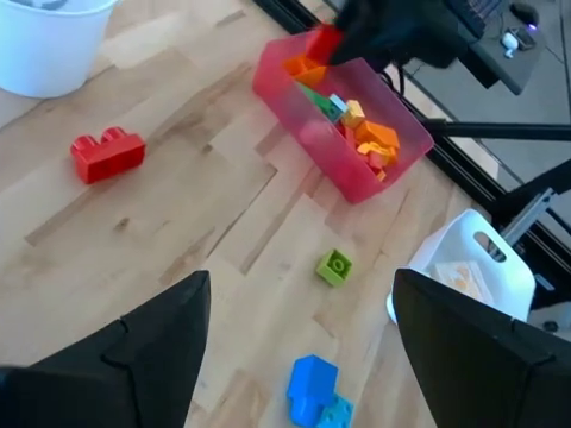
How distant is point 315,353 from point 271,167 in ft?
0.772

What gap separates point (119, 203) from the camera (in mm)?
374

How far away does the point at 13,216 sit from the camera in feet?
1.051

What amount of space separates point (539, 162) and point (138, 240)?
3.467 meters

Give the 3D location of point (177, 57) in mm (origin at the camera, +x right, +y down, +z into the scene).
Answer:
(-145, -210, 511)

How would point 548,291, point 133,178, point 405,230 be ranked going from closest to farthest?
point 133,178 < point 405,230 < point 548,291

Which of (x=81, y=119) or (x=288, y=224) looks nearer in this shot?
(x=81, y=119)

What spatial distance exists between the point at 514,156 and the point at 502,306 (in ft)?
9.196

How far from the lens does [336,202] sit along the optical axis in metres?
0.532

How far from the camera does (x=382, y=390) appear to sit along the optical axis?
1.401 feet

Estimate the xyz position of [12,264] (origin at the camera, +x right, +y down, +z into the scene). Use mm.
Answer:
(-223, 41, 303)

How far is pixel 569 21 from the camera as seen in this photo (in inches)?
218.83

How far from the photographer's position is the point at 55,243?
328 mm

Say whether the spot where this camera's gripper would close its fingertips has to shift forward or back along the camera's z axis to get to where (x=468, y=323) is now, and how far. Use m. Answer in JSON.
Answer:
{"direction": "back", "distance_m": 0.035}

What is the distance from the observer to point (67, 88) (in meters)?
0.391

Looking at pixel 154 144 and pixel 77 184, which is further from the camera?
pixel 154 144

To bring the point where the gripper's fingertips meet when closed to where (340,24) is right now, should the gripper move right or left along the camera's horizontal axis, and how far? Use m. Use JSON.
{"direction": "right", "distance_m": 0.047}

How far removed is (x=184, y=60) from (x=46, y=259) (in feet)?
1.060

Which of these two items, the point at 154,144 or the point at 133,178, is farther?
the point at 154,144

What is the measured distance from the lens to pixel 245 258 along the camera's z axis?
418mm

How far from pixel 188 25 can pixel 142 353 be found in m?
0.585

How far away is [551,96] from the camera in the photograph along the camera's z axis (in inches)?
157.57

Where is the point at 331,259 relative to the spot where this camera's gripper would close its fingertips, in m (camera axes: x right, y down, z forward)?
(0.048, 0.034, 0.351)

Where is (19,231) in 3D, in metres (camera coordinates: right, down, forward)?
(-0.227, 0.015, 0.318)

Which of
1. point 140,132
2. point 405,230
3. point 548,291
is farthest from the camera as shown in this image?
point 548,291

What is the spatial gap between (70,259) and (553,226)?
0.846 metres

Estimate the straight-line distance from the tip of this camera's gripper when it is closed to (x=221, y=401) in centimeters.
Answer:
27.7
